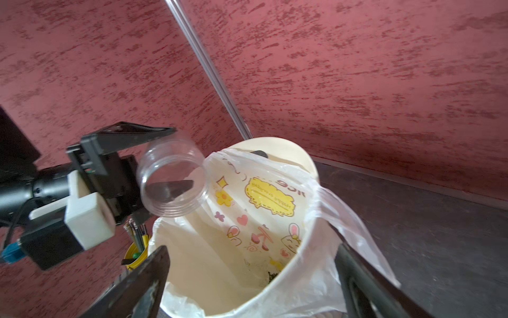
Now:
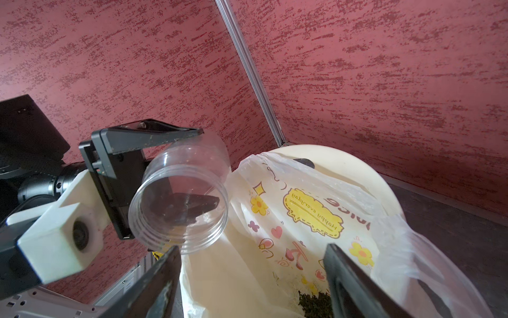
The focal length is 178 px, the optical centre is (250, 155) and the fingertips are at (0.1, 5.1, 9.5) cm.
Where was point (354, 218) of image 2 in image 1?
[300, 194]
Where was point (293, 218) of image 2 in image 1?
[255, 205]
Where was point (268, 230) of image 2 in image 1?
[234, 219]
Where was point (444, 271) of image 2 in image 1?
[340, 211]
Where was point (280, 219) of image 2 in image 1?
[244, 207]
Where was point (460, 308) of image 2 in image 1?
[348, 232]
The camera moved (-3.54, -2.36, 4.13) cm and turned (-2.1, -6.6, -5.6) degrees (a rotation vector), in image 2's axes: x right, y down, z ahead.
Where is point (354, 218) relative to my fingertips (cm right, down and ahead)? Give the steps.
Match in image 1: (300, 194)
Lens distortion: small
Corrected for the turn = (300, 194) rotated by (2.1, 6.6, 5.6) degrees = (318, 194)
Parallax in x = 318 - 354 = -36 px
Pixels from centre = 318 - 250 = 68 px
Depth = (focal length * move right - pixels from centre * move ahead) / parallax = (178 * (-3.54) - 68 * 4.13) / (-36) = (-630.12 - 280.84) / (-36) = -910.96 / (-36) = 25.3 cm
Right of the camera ~ 14.7 cm
Down from the camera ~ 8.4 cm
Offset = (right, down, depth) - fingertips = (14.7, 8.4, 25.3) - (0.1, 5.1, 9.5) = (14.6, 3.3, 15.8) cm
Between the fingers? no
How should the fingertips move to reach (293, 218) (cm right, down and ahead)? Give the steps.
Match in image 1: (255, 205)
Lens distortion: small
Corrected for the turn = (255, 205) rotated by (2.1, 6.6, 5.6) degrees = (271, 200)
Parallax in x = 271 - 293 = -22 px
Pixels from centre = 271 - 250 = 21 px
Depth = (focal length * move right - pixels from centre * move ahead) / parallax = (178 * (-3.54) - 21 * 4.13) / (-22) = (-630.12 - 86.73) / (-22) = -716.85 / (-22) = 32.6 cm
Right of the camera ~ 7.9 cm
Down from the camera ~ 10.7 cm
Offset = (right, down, depth) - fingertips = (7.9, 10.7, 32.6) - (0.1, 5.1, 9.5) = (7.8, 5.6, 23.1) cm
Between the fingers? no
